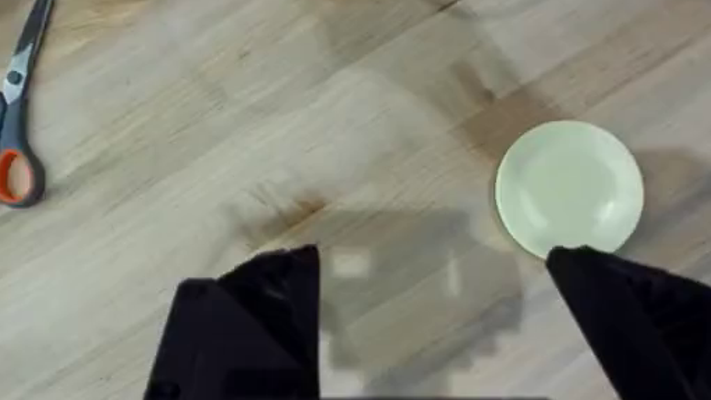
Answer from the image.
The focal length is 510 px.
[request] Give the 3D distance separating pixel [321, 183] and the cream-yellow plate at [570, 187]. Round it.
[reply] 20cm
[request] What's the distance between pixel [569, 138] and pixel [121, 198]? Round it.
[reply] 37cm
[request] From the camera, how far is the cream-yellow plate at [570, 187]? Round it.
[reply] 42cm
